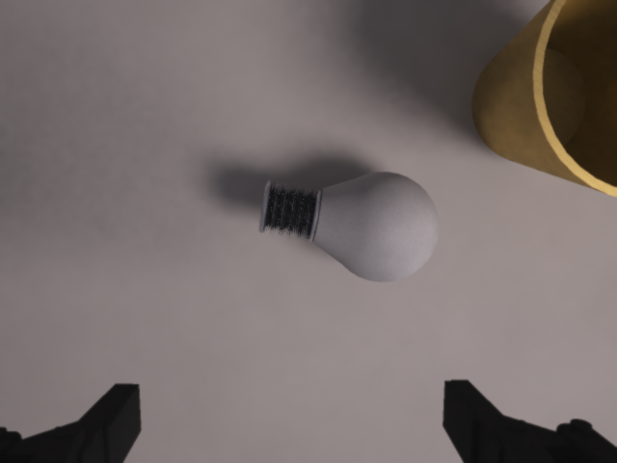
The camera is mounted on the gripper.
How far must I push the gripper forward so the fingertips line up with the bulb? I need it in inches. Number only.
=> 3
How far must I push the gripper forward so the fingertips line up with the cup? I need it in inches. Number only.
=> 5
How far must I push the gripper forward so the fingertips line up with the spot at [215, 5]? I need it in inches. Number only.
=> 5
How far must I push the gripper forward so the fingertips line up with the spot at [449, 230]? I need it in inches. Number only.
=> 5
